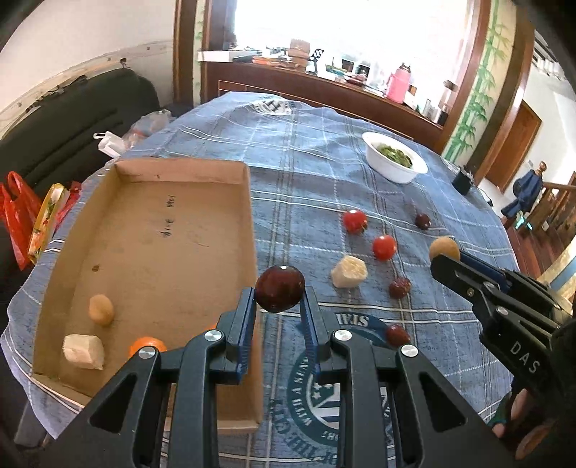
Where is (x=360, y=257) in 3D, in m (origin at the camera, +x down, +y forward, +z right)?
(0.026, 0.260, 0.104)

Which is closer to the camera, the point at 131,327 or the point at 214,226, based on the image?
the point at 131,327

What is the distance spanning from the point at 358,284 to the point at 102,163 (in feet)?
3.360

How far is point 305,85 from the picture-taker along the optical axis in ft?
2.471

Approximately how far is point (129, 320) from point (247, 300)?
14.3cm

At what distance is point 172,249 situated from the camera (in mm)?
221

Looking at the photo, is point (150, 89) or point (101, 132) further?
point (150, 89)

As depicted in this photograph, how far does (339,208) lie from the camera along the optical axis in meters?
0.310

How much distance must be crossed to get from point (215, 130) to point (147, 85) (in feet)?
3.219

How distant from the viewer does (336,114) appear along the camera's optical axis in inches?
22.78

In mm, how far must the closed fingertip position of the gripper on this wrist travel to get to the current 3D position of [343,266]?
110

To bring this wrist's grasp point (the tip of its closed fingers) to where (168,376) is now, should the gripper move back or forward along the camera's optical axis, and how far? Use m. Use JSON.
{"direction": "back", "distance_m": 0.066}

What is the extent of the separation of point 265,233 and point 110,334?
20.5 centimetres

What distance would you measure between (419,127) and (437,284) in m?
0.747

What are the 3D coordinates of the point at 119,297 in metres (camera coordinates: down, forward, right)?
(0.061, 0.172, -0.155)

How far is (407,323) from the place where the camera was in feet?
0.680

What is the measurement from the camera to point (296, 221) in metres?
0.283

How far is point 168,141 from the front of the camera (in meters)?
0.342

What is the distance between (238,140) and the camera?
0.403m

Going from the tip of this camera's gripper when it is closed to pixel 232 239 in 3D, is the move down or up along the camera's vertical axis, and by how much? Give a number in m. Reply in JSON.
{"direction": "up", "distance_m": 0.031}

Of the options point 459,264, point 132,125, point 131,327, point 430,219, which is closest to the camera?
point 459,264

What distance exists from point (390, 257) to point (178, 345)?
25.4cm

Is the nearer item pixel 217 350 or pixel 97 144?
pixel 217 350

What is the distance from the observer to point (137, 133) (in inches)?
28.58

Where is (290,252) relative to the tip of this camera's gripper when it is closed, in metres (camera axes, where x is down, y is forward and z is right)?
(-0.016, 0.119, 0.016)

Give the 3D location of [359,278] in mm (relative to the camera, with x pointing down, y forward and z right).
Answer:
(43, 213, 84)

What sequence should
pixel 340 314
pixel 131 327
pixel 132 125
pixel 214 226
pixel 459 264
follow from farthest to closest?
pixel 132 125, pixel 214 226, pixel 340 314, pixel 131 327, pixel 459 264
